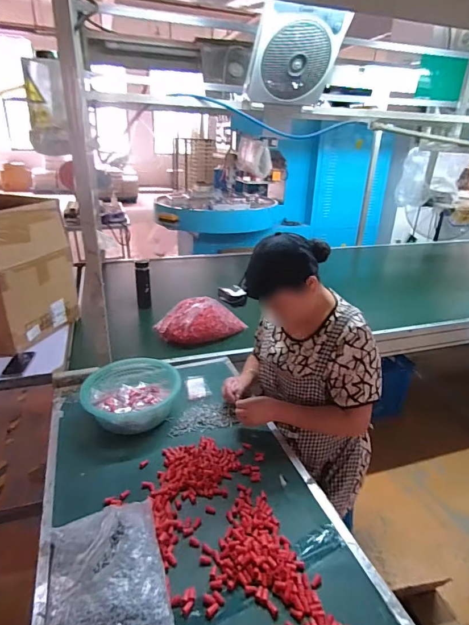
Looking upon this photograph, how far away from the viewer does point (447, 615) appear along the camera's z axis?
1.184 metres

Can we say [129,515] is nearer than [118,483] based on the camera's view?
Yes

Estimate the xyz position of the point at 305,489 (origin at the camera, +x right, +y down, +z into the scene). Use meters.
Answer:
(0.168, 0.418, 0.893)

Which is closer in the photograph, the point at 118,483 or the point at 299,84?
the point at 118,483

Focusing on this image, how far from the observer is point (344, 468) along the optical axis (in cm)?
112.3

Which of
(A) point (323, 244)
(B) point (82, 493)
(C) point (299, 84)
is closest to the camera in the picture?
(B) point (82, 493)

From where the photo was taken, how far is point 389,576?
1.473 meters

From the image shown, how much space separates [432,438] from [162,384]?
1.825 m

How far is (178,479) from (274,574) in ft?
0.988

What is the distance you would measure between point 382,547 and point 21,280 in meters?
1.784

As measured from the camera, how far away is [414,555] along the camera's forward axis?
1.555 meters

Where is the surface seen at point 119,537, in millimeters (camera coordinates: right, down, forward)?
(-219, 426, 718)

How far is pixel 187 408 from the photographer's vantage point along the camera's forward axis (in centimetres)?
115.9

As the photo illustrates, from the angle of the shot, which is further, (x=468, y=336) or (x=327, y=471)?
(x=468, y=336)

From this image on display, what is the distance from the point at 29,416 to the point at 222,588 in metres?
1.993

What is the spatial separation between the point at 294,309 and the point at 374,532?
1221 millimetres

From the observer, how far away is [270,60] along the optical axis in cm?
138.7

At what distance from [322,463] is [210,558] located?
48.3cm

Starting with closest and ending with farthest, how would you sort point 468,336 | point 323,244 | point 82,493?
point 82,493 → point 323,244 → point 468,336

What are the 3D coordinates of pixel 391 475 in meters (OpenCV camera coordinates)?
(0.761, 0.788, 1.826)

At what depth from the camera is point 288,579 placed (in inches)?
27.66

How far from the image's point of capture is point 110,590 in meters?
0.640

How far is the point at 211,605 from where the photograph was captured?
0.668m
